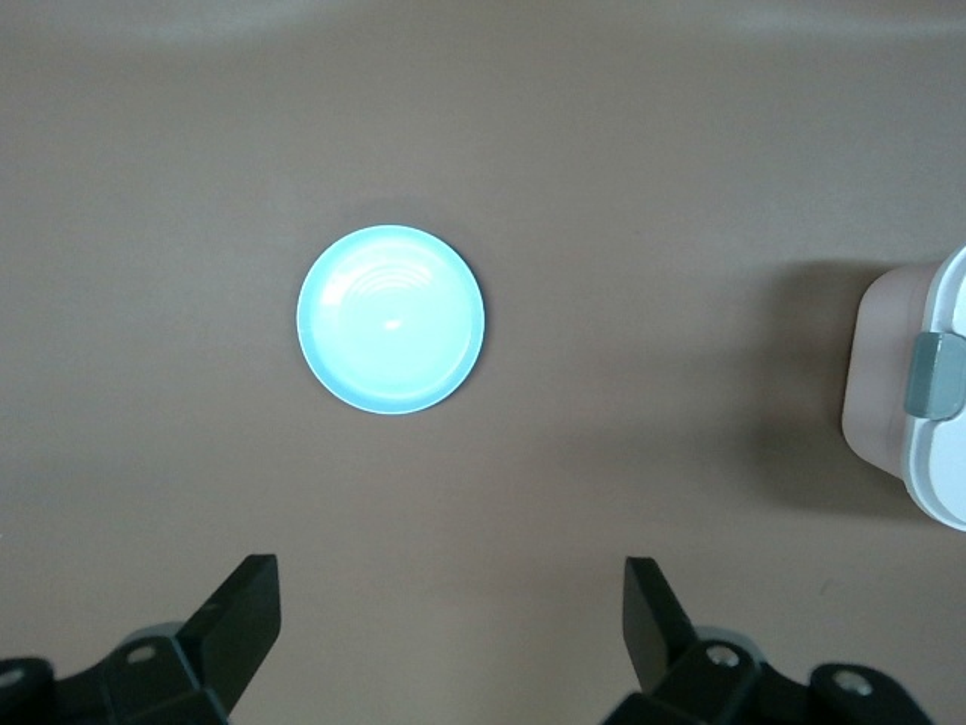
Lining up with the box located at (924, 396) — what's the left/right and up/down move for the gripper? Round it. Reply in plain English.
The offset is 34 centimeters right and 2 centimeters up.

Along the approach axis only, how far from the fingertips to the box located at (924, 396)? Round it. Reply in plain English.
27 centimeters along the approach axis.

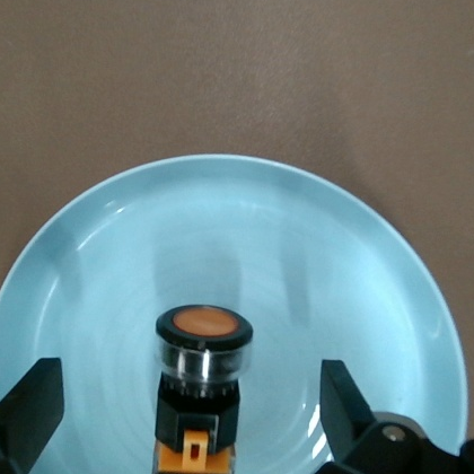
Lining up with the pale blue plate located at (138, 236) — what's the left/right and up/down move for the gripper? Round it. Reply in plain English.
The offset is 2 centimeters left and 5 centimeters up.

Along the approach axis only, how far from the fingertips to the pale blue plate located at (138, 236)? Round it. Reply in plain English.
2 centimeters along the approach axis.

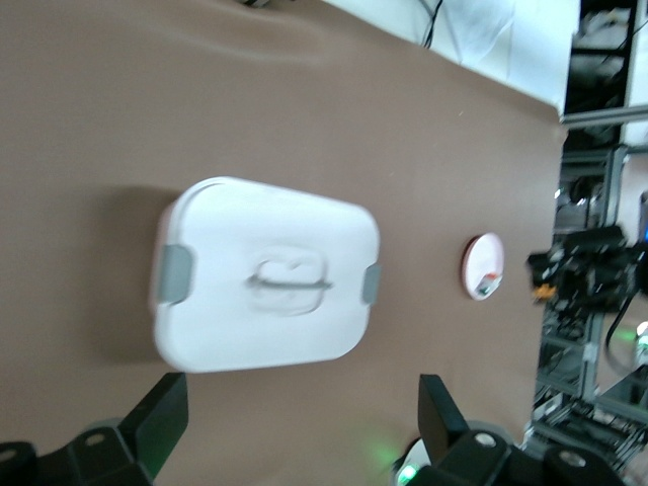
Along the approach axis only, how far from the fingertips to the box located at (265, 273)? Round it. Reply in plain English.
34 centimeters along the approach axis.

